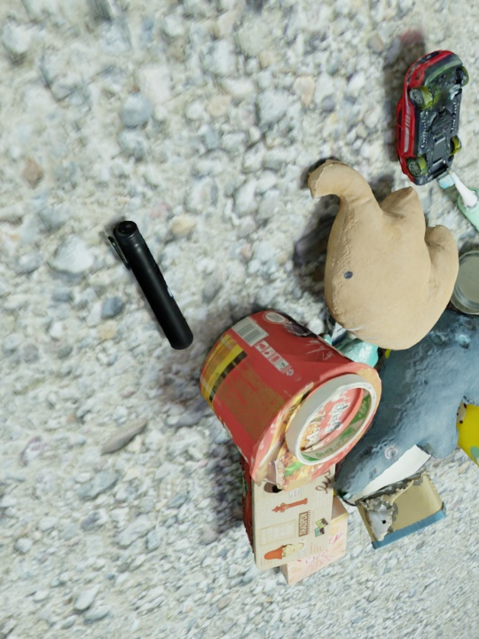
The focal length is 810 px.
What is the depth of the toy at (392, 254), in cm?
72.7
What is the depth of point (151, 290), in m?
0.594
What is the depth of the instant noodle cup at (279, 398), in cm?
71.4
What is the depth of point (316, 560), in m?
0.985
